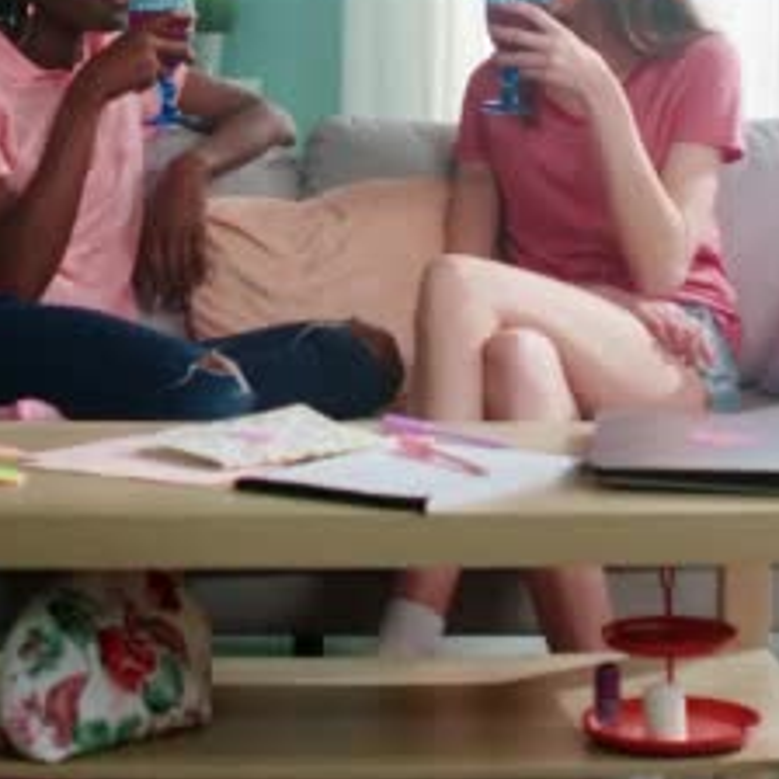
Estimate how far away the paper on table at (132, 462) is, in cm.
244.9
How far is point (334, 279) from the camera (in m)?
3.609
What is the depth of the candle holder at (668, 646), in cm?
244.5
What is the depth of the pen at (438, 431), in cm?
265.8
